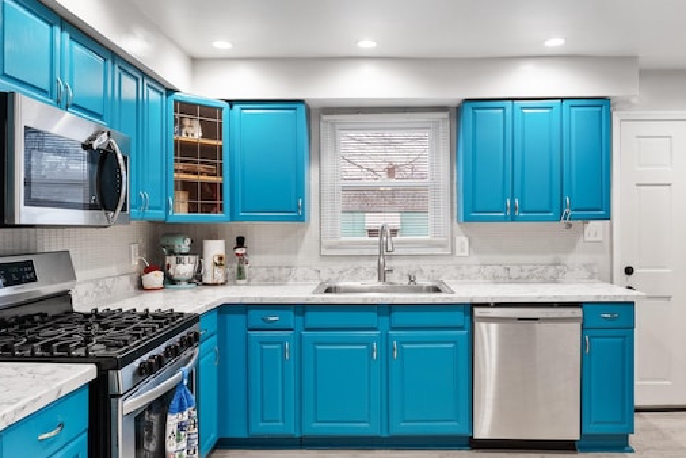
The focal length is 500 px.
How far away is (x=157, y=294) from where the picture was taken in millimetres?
3030

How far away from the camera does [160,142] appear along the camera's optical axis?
3018 mm

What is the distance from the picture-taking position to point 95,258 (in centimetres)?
280

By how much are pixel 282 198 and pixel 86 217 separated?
1480 mm

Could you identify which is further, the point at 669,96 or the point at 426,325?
the point at 669,96

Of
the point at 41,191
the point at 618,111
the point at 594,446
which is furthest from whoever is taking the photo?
the point at 618,111

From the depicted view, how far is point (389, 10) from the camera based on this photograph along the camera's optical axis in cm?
252

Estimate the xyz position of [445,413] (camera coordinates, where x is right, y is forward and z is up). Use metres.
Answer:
(0.60, 2.92, -1.08)

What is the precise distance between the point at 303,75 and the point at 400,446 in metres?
2.41

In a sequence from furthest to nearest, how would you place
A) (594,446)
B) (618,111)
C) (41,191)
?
(618,111), (594,446), (41,191)

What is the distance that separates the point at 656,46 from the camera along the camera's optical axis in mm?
2977

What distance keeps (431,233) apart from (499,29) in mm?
1477

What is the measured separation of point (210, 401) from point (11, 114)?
1793 millimetres

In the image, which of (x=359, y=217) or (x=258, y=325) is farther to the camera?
(x=359, y=217)

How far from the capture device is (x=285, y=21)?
2696mm

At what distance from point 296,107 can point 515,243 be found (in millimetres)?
1821

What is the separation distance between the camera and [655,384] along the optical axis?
3.50 m

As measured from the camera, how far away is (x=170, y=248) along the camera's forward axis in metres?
3.47

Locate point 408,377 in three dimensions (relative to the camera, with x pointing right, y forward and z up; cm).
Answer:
(39, 294, -87)

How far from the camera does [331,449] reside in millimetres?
3021

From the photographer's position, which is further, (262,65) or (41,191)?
(262,65)

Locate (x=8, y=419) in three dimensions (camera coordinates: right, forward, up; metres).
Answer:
(-0.78, 1.22, -0.44)

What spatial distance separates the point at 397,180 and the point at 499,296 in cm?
120
